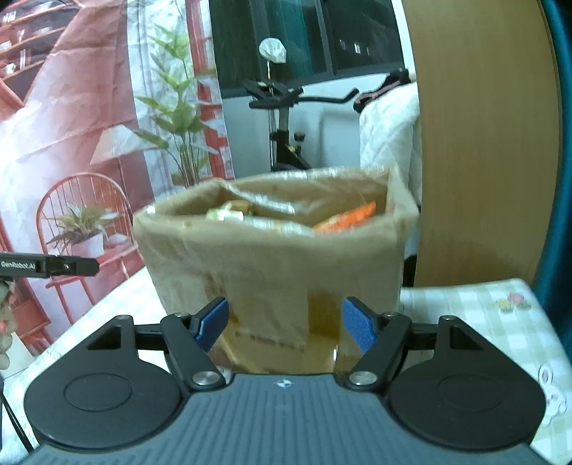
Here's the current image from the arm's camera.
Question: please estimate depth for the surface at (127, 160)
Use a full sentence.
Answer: Looking through the camera, the surface at (127, 160) is about 869 mm away.

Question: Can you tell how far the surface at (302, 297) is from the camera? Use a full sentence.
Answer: Along the camera's viewing axis, the surface at (302, 297) is 214 mm out.

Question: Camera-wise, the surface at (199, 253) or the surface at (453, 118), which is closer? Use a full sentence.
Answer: In this photo, of the surface at (199, 253) and the surface at (453, 118), the one closer to the camera is the surface at (199, 253).

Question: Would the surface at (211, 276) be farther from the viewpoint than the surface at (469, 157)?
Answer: no

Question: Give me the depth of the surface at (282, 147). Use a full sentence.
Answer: The range from the camera to the surface at (282, 147) is 1272 mm.

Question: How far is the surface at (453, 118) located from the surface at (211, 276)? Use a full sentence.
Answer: The estimated distance from the surface at (211, 276) to the surface at (453, 118) is 514 mm.

